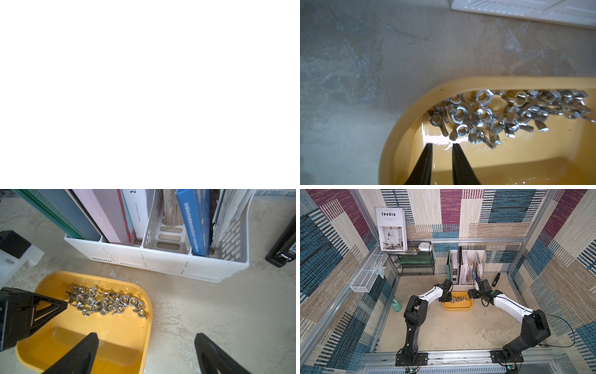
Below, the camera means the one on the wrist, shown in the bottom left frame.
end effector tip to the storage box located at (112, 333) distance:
17.3 centimetres
